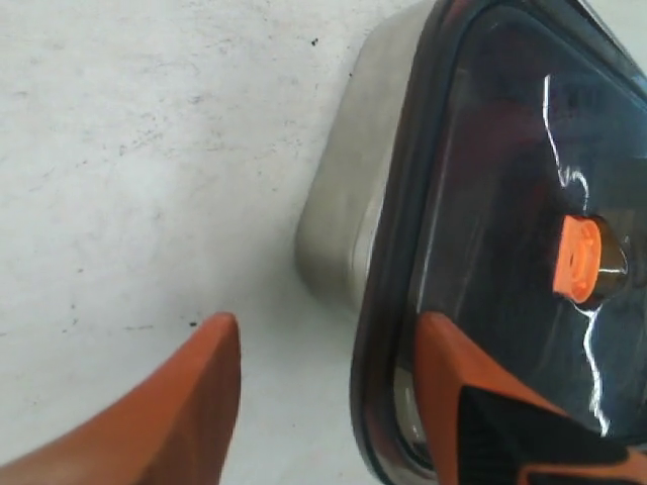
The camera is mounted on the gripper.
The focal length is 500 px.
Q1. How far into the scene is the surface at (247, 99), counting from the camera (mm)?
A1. 177 millimetres

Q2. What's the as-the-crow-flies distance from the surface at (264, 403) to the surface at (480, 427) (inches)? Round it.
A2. 5 inches

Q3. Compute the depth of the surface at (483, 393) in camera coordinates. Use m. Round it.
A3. 0.08 metres

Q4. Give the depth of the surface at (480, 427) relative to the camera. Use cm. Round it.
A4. 8 centimetres

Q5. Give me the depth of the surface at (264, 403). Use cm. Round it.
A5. 19 centimetres

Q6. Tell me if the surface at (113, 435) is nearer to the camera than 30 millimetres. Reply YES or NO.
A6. NO

